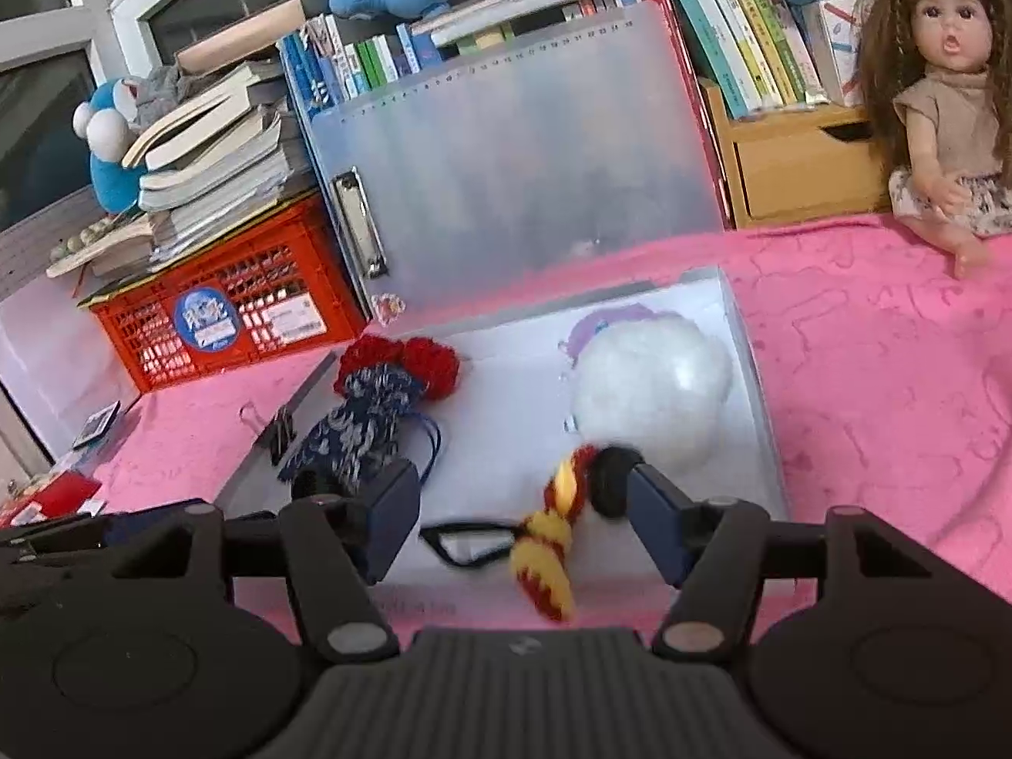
1. How much jaw opening does the white plush @ column 651, row 384 require? (in mm) A rough figure will do. Number only.
73
2. Given the doll and the white plush @ column 651, row 384, return the one closer to the camera.
white plush
3. How much distance separates the camera from the red-yellow knitted charm? (in mm) A rough figure will do. Number only.
174
